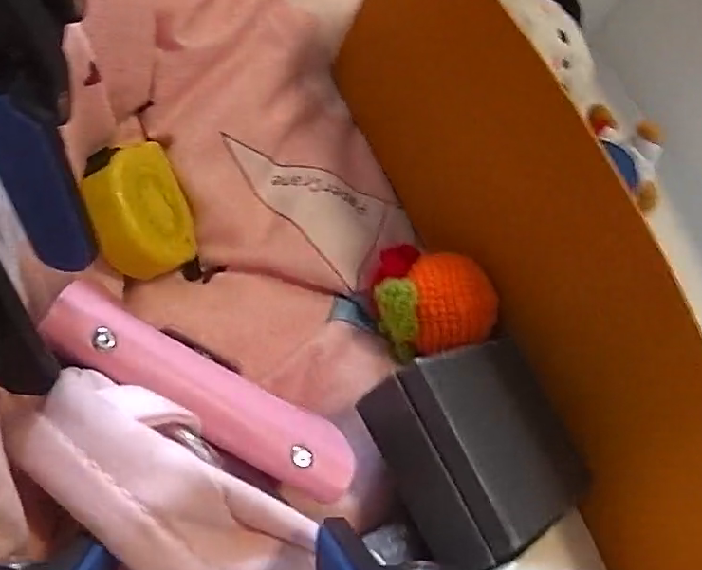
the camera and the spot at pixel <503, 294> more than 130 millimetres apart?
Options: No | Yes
Yes
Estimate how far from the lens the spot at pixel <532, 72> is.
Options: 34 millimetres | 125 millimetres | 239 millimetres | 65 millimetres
239 millimetres
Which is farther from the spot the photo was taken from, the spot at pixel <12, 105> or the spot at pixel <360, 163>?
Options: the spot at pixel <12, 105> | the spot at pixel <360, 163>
the spot at pixel <360, 163>
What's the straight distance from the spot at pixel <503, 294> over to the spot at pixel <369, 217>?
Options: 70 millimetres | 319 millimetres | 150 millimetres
70 millimetres
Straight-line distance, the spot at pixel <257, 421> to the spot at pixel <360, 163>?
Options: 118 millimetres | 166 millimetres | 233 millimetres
166 millimetres
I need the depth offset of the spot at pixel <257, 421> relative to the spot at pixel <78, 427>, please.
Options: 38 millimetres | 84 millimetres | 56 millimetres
56 millimetres
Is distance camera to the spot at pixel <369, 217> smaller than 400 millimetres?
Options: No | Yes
Yes
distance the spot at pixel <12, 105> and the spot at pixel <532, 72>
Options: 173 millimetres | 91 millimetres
173 millimetres
